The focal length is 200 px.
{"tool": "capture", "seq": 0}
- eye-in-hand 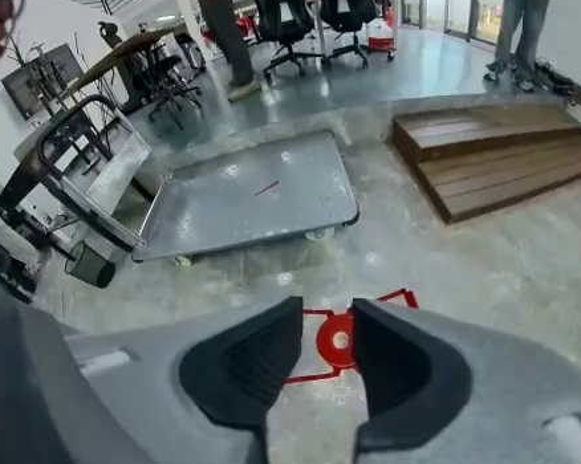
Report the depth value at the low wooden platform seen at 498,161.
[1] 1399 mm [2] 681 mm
2
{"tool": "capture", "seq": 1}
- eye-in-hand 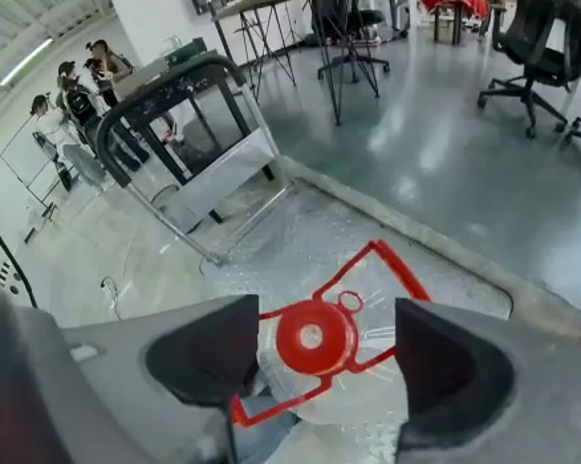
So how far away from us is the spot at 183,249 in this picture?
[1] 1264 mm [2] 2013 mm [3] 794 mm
1
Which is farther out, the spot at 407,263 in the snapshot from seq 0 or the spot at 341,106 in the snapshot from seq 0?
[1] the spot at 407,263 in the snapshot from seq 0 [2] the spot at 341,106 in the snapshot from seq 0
2
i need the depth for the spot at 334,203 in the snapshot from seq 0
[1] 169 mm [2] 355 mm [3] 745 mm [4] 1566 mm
3
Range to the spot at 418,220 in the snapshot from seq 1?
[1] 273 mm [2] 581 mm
2
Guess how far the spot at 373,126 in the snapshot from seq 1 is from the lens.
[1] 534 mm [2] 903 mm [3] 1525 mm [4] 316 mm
2
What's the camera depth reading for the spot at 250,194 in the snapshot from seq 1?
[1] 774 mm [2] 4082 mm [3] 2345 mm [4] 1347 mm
4
